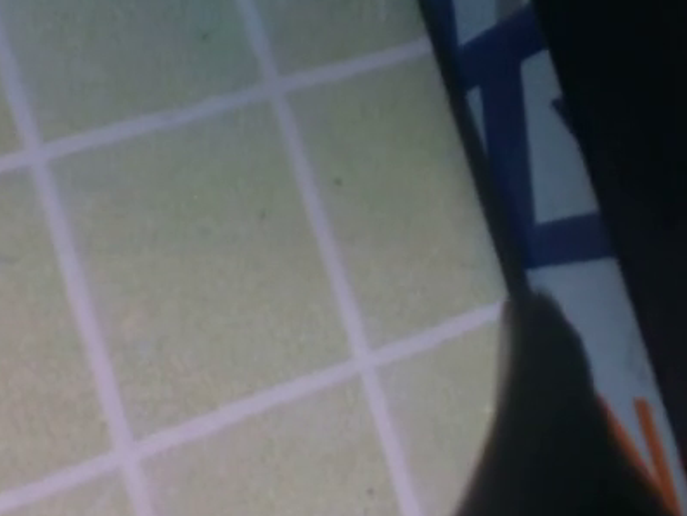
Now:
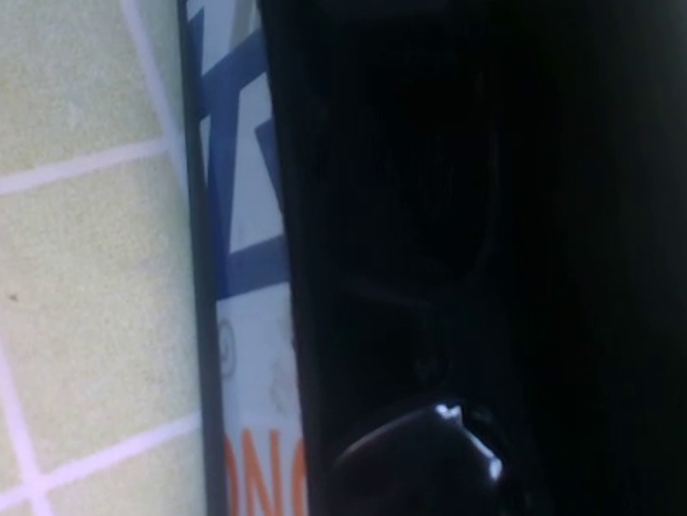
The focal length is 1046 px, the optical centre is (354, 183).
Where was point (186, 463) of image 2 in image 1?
[500, 348]
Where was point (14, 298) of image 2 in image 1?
[338, 183]
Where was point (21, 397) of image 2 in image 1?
[348, 277]
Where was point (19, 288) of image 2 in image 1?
[341, 174]
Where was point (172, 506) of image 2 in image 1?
[489, 389]
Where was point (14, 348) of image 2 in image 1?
[339, 231]
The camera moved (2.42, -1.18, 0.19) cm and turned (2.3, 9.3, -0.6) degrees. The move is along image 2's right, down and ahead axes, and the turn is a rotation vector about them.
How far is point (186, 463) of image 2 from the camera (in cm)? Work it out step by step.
Same point in image 1: (500, 348)
Lens distortion: small
Without the rotation = (500, 348) rotated by (-2.3, -9.3, 0.6) degrees = (328, 390)
Shift in x = 328 - 186 = 142 px
Pixels from centre = 328 - 354 = -26 px
Depth = (focal length × move right - pixels from centre × move ahead) / shift = (1046 × 2.42 - (-26) × 0.19) / 142 = (2531.32 - (-4.94)) / 142 = 2536.26 / 142 = 17.9 cm
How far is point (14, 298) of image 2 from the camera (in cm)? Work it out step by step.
Same point in image 1: (338, 183)
Lens distortion: small
Without the rotation = (338, 183) rotated by (-2.3, -9.3, 0.6) degrees = (166, 224)
Shift in x = 166 - 14 = 152 px
Pixels from centre = 166 - 354 = -188 px
Depth = (focal length × move right - pixels from centre × move ahead) / shift = (1046 × 2.42 - (-188) × 0.19) / 152 = (2531.32 - (-35.72)) / 152 = 2567.04 / 152 = 16.9 cm
